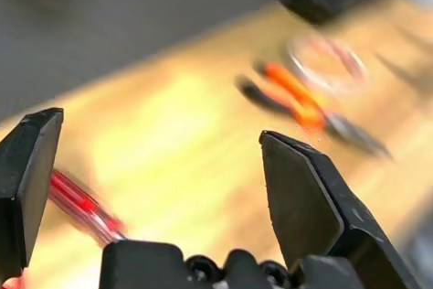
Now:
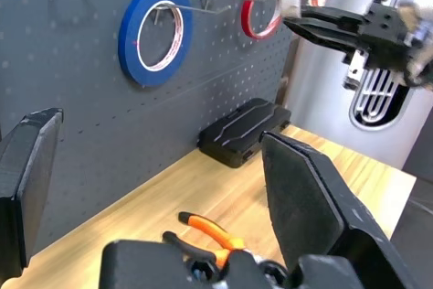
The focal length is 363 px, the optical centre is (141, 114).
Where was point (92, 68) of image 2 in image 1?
out of view
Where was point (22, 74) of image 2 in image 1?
out of view
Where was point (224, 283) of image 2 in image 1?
on the gripper
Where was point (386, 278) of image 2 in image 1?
on the gripper
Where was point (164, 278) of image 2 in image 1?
on the gripper
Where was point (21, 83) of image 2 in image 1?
out of view
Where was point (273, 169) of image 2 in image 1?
on the gripper
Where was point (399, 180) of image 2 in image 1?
out of view
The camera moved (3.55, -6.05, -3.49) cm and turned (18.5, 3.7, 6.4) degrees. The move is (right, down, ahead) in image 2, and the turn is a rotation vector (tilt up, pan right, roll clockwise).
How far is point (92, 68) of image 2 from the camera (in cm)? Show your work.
In image 1: out of view, so can't triangulate
Estimated depth ≈ 35.7 cm
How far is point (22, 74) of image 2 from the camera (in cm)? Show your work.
In image 1: out of view, so can't triangulate
Estimated depth ≈ 30.4 cm
